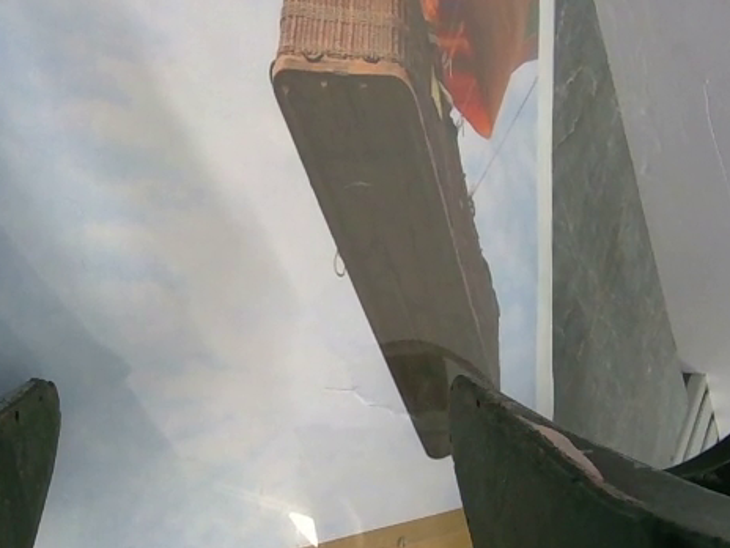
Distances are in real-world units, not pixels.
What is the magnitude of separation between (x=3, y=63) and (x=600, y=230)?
36.0cm

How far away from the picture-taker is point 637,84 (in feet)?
1.56

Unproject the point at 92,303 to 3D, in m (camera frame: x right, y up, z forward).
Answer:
(-0.065, -0.007, 0.154)

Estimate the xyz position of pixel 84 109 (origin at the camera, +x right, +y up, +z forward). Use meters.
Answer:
(-0.066, 0.039, 0.154)

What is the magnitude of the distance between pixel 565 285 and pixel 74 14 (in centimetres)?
29.6

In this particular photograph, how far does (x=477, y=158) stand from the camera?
12.04 inches

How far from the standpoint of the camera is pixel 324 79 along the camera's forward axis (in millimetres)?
226

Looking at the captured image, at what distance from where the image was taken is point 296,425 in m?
0.21

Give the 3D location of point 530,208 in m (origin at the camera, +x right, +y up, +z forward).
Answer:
(0.078, 0.031, 0.347)

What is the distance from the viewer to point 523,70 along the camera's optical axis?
0.35 m

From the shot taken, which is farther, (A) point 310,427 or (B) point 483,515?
(A) point 310,427

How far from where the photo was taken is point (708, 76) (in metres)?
0.46

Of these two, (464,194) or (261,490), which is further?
(464,194)

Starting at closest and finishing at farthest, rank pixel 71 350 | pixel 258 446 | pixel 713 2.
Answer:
pixel 71 350 < pixel 258 446 < pixel 713 2

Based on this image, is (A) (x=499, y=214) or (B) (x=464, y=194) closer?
(B) (x=464, y=194)

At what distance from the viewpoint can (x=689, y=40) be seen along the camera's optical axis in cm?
45.6

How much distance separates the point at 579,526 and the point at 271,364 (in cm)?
12.2

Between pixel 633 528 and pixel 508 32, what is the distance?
294 mm

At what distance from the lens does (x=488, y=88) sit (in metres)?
0.32

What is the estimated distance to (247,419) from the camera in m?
0.19

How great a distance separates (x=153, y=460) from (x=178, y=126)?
0.287ft

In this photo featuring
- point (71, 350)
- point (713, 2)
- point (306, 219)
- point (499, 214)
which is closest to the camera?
point (71, 350)

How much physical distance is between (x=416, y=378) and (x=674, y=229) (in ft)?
1.12
